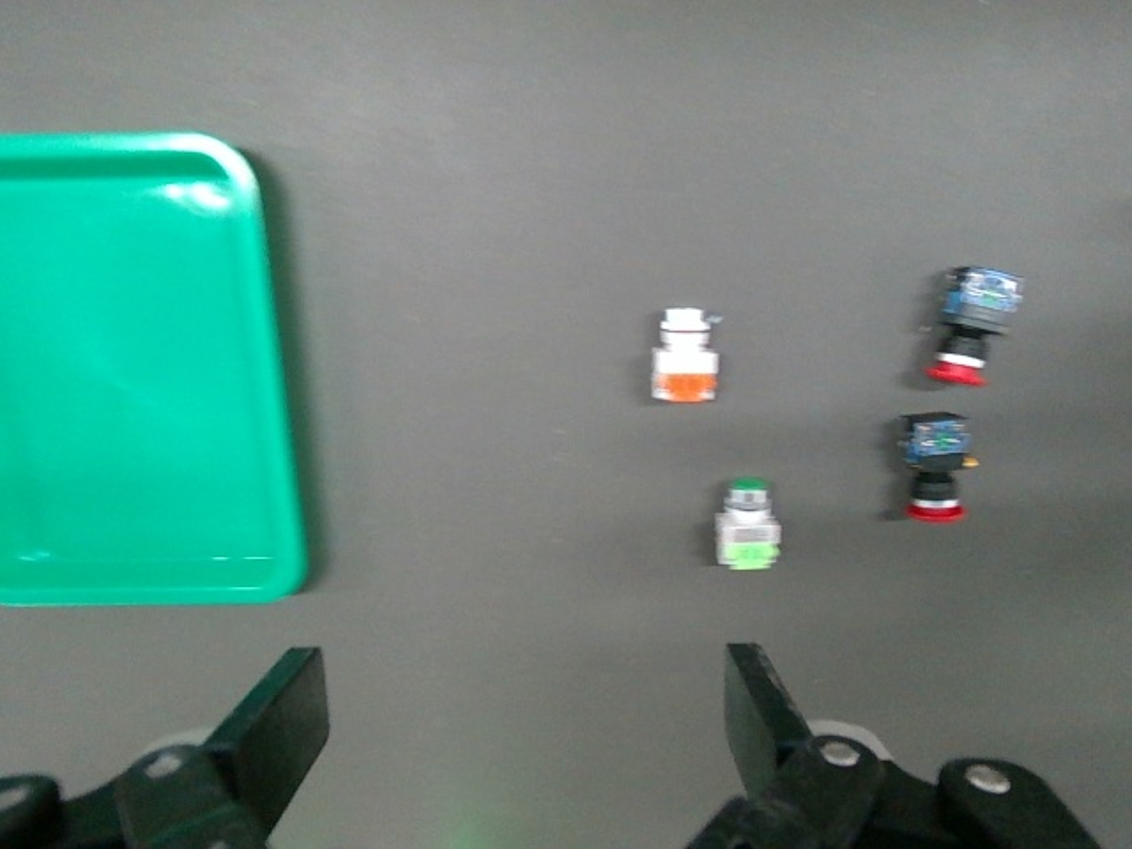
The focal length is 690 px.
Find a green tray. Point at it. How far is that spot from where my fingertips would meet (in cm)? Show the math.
Where the fingertips would meet: at (528, 691), depth ≈ 16.4 cm
Green tray: at (142, 372), depth ≈ 50.0 cm
Forward = object depth - fingertip depth = 50.0 - 16.4 = 33.6 cm
Right of the fingertips ≈ -30.5 cm
Down from the fingertips ≈ -10.6 cm
Total distance = √(forward² + right² + down²) = √(33.6² + (-30.5)² + (-10.6)²) = 46.6 cm
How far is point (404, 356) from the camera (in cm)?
49.6
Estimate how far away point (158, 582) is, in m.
0.525
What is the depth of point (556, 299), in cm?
48.4
